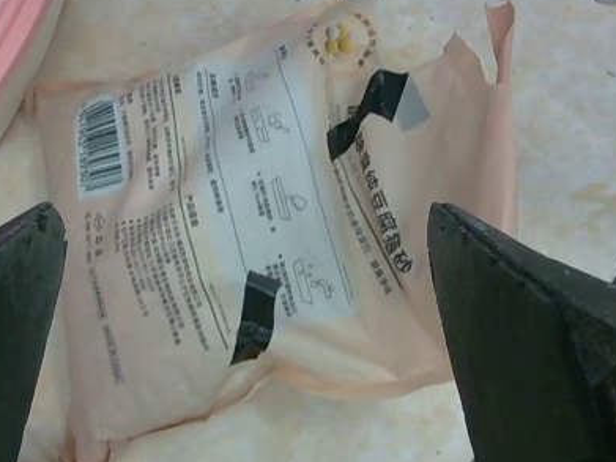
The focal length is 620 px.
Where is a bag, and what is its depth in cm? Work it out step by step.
Location: (204, 188)
Edges: (239, 40), (331, 394)
Size in the image = sqrt((331 - 239)**2 + (394 - 40)**2) = 366 px
True size ~ 21.9 cm
Depth = focal length * true size / size in the image = 620 * 21.9 / 366 = 37.1 cm
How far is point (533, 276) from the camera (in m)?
0.097
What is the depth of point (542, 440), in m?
0.091
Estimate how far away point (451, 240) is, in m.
0.131
